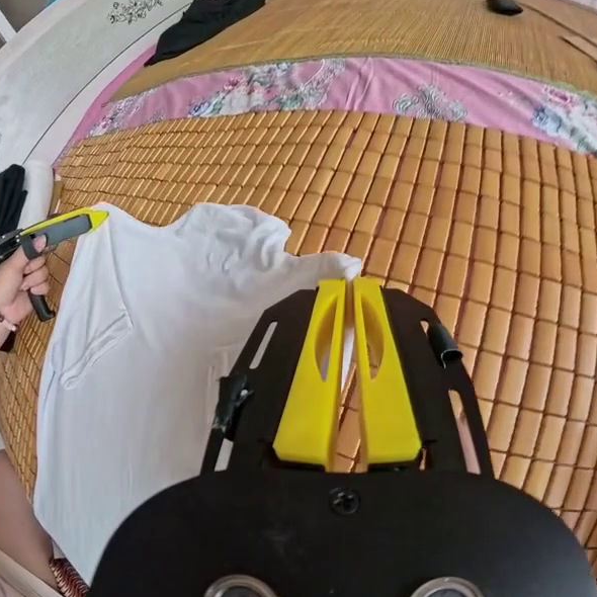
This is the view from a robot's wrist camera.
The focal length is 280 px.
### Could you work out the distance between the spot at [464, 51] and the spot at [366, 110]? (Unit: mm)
276mm

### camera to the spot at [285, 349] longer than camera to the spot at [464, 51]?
No

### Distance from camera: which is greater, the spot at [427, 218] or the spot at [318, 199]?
The spot at [318, 199]

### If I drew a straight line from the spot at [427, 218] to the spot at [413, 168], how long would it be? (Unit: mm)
72mm

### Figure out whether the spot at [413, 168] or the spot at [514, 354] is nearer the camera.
The spot at [514, 354]

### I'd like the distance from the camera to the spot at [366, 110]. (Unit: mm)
342mm

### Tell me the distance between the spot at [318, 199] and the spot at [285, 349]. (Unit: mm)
260mm

